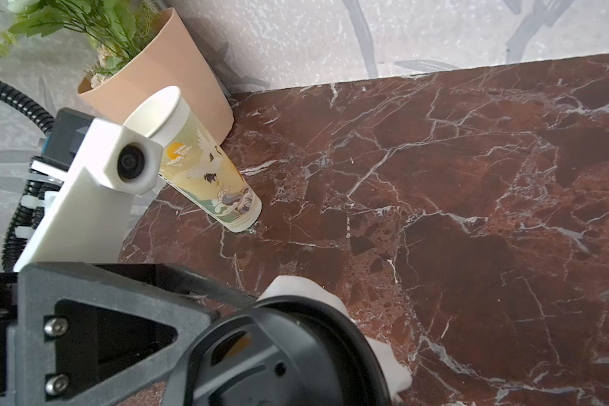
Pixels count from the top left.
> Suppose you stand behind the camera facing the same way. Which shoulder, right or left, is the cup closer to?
left
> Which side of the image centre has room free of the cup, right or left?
right
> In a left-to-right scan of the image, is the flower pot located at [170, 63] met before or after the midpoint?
before
